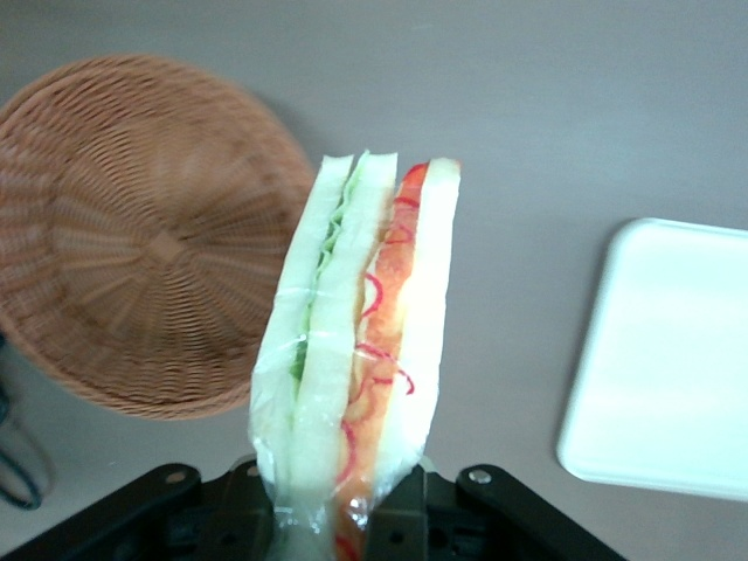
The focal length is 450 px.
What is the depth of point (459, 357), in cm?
43.4
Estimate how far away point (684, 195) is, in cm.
39.0
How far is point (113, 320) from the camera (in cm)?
42.0
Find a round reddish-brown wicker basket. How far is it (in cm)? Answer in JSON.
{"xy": [154, 186], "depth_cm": 38.8}
